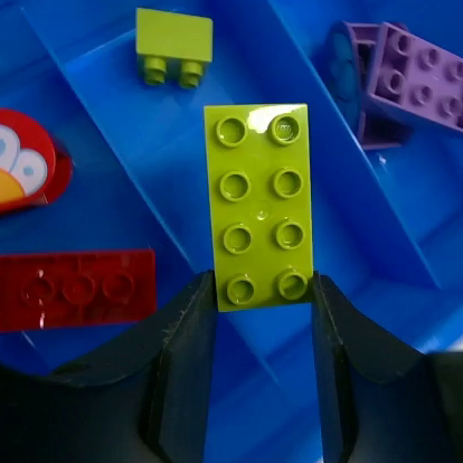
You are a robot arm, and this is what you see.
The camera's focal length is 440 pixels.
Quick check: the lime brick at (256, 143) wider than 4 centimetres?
no
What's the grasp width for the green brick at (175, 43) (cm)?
I'd estimate 3.1 centimetres.
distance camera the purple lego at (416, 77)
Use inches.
7.2 inches from the camera.
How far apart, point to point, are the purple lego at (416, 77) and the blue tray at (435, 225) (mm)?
Approximately 102 millimetres.
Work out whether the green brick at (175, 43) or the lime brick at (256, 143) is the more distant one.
The green brick.
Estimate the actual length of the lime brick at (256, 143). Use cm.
Estimated 6.0 centimetres.
